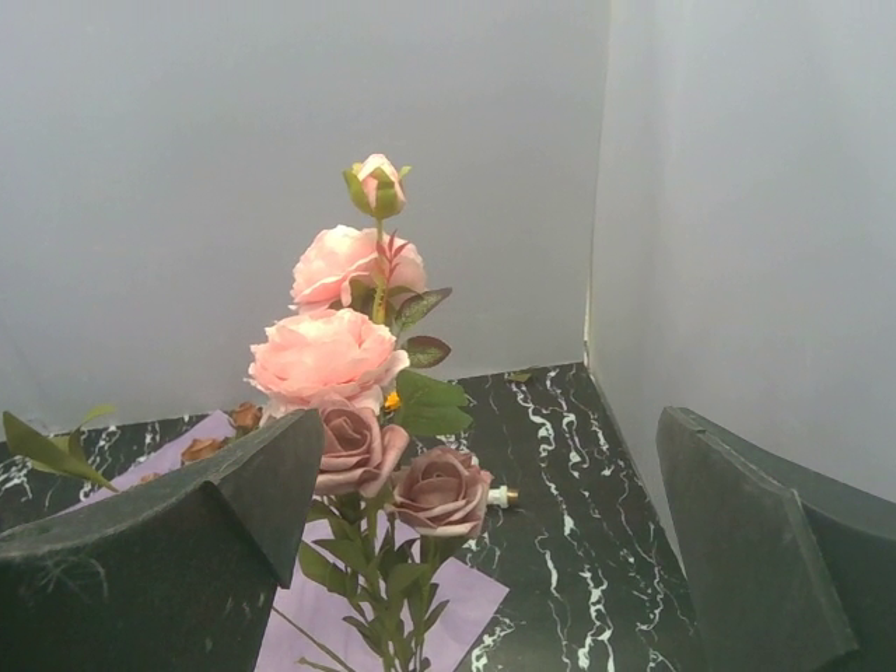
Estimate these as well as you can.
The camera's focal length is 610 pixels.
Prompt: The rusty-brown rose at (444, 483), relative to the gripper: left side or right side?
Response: left

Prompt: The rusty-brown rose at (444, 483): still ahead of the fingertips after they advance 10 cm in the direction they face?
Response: no

